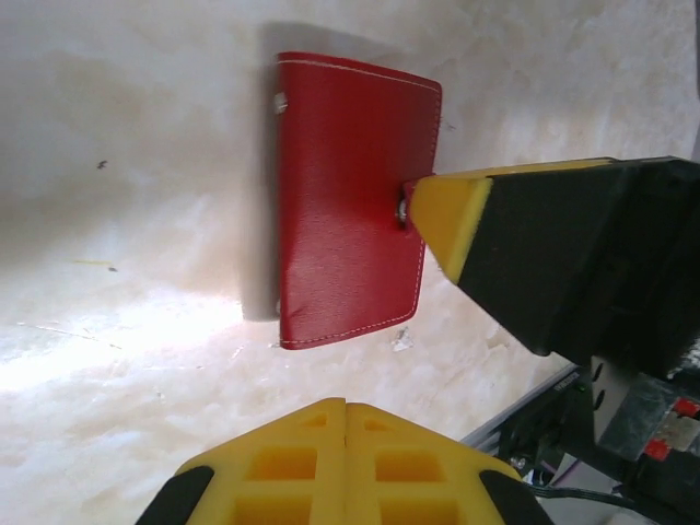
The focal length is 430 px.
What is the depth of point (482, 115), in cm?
23.1
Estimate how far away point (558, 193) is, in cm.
11.6
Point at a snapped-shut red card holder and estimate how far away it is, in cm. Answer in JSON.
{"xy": [358, 125], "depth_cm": 15.3}
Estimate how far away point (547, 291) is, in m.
0.123
